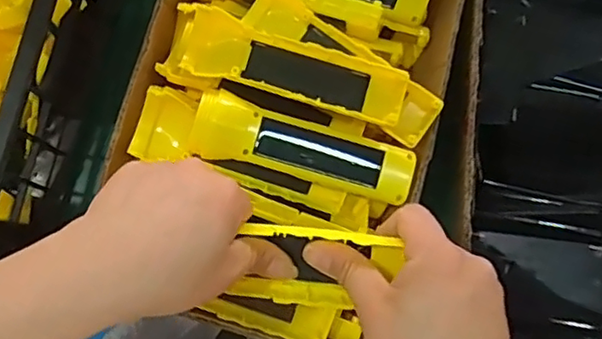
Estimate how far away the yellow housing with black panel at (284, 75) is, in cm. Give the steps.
Edge pixels: (174, 37), (432, 124)
Real span ≈ 20.3 cm
Span in pixels = √((432 − 174)² + (124 − 37)²) = 272 px
Focal length ≈ 600 px
Depth = focal length × real span / span in pixels = 600 × 20.3 / 272 = 44.8 cm
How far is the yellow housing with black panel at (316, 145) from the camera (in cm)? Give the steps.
Edge pixels: (194, 119), (409, 191)
Real span ≈ 16.1 cm
Span in pixels = √((409 − 194)² + (191 − 119)²) = 227 px
Depth = focal length × real span / span in pixels = 600 × 16.1 / 227 = 42.6 cm
